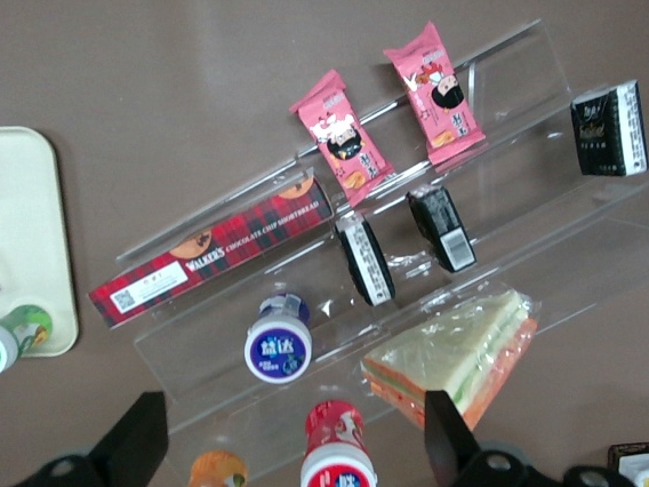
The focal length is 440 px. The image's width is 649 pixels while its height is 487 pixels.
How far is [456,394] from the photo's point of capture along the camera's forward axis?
0.288m

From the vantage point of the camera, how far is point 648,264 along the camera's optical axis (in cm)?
52.6

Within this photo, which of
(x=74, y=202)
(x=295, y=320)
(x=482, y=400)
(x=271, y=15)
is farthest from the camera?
(x=74, y=202)

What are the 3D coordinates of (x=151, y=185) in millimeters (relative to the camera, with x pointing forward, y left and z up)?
(499, 196, 65)

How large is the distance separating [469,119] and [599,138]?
0.374ft

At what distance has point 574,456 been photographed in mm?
573

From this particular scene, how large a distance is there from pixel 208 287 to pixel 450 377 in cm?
30.4

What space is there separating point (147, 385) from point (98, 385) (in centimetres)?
6.1

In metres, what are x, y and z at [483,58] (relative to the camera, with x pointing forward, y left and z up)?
(0.480, -0.175, 0.203)

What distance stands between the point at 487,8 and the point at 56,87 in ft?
1.558

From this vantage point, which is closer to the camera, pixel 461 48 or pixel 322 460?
pixel 322 460

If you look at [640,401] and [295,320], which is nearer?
[295,320]

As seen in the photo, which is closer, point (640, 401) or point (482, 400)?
point (482, 400)

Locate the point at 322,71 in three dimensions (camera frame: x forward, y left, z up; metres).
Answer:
(0.479, 0.002, 0.188)

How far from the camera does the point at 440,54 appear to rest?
0.414 metres

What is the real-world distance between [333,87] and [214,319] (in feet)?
0.966

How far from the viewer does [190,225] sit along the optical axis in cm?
50.6

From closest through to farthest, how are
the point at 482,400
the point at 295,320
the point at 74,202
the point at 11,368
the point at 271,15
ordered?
1. the point at 482,400
2. the point at 295,320
3. the point at 271,15
4. the point at 74,202
5. the point at 11,368

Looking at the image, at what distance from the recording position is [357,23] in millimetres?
470

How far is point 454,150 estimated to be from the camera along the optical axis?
0.439 meters

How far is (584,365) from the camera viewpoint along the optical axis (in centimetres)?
54.9

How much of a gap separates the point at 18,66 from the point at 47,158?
0.099m

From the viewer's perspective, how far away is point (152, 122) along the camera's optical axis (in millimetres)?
486
